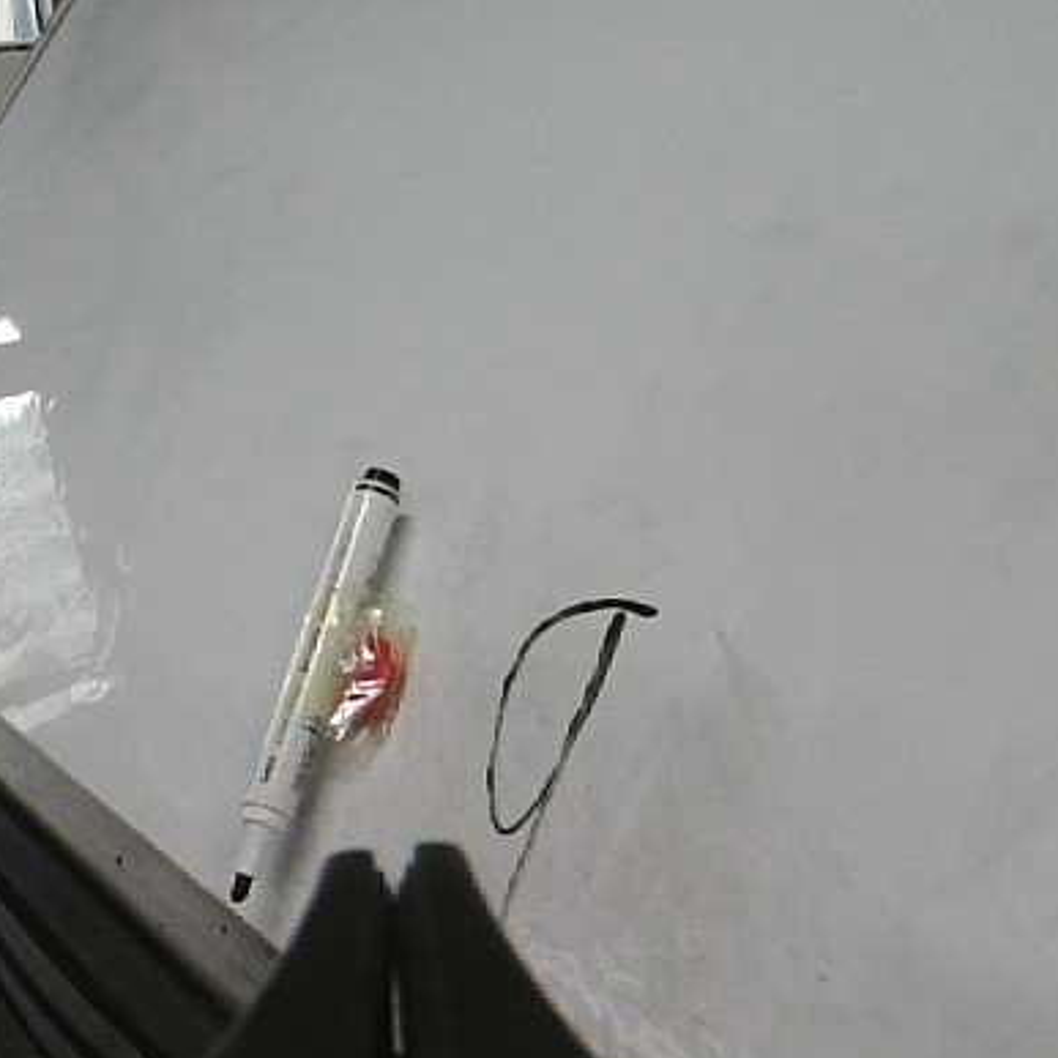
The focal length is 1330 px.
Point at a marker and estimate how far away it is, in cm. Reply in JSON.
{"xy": [362, 539], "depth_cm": 40.7}
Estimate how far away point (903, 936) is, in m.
0.270
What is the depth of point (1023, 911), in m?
0.257
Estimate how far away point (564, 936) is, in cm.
32.2
